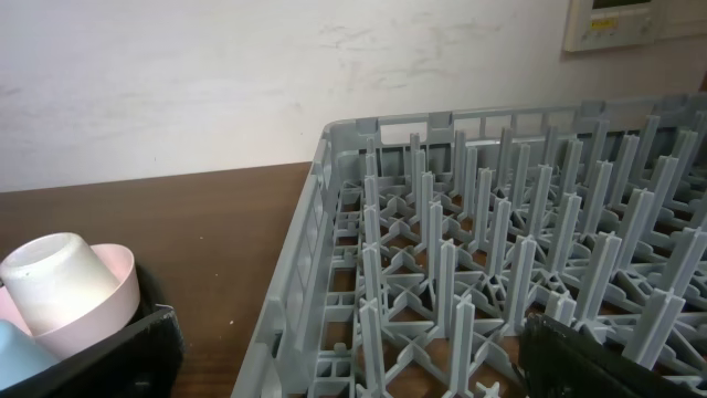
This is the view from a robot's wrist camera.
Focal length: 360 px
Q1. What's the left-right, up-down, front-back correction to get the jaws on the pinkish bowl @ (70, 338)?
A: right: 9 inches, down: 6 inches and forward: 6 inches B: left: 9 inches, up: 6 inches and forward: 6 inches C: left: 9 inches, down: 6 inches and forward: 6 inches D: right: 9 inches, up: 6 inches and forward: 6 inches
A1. C

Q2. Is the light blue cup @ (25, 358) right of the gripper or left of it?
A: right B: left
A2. B

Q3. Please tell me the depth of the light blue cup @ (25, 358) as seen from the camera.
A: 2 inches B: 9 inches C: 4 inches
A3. B

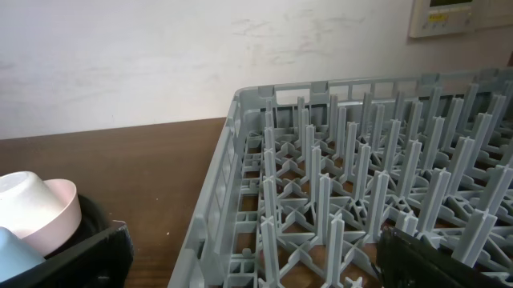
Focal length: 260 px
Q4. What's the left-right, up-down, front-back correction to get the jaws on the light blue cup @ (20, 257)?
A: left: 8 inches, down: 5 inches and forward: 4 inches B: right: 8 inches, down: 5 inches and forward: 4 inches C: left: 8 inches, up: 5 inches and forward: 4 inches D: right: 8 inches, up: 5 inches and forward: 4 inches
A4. A

